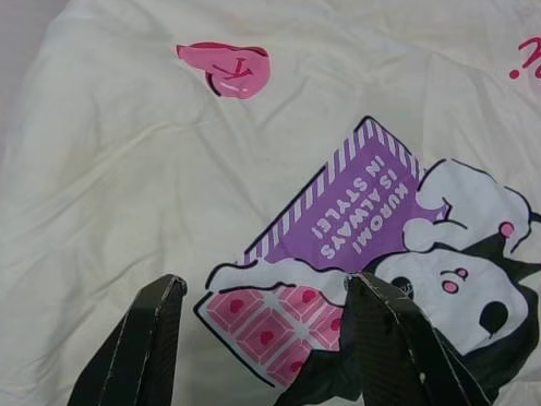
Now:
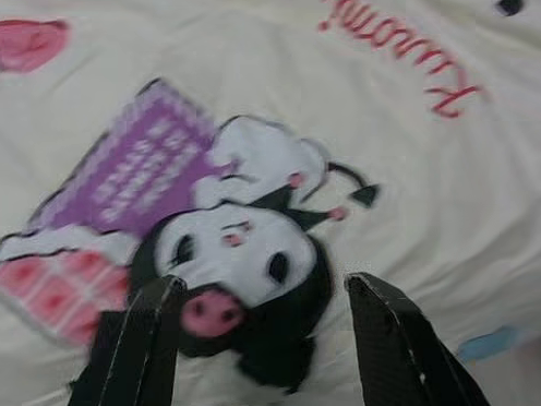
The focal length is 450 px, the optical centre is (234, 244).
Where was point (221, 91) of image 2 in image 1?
[425, 132]
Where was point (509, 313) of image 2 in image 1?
out of view
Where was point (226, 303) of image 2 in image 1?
hidden
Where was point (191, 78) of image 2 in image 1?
[392, 116]
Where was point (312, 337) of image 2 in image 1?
[500, 387]
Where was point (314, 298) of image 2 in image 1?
[516, 348]
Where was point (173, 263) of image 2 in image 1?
hidden
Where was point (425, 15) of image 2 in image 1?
out of view
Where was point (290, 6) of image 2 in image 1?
[480, 52]
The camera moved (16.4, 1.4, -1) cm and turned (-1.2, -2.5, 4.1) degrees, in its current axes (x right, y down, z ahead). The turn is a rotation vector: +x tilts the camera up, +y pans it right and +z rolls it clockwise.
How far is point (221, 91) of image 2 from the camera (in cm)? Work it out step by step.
In image 1: (425, 132)
Lens distortion: small
Without the rotation = (425, 132) rotated by (1.2, 2.5, -4.1) degrees = (441, 105)
Parallax in x = 441 - 221 = 220 px
Pixels from centre = 441 - 234 = 207 px
Depth = (focal length × move right - pixels from centre × move ahead) / parallax = (450 × 16.4 - 207 × (-1)) / 220 = (7380 - (-207)) / 220 = 7587 / 220 = 34.5 cm
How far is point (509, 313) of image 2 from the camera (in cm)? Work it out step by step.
In image 1: out of view, so can't triangulate
Estimated depth ≈ 37.3 cm
